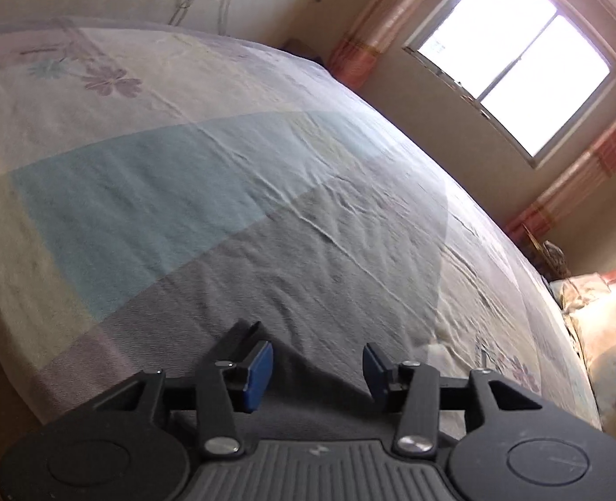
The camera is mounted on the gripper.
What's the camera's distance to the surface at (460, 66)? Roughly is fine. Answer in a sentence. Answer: The scene depth at the surface at (460, 66) is 212 cm.
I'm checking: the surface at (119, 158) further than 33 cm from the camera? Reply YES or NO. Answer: NO
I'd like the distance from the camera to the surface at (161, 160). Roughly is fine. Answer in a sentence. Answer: In camera coordinates, the surface at (161, 160) has a depth of 29 cm.
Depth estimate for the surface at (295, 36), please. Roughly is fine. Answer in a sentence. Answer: The distance between the camera and the surface at (295, 36) comes out to 214 cm.
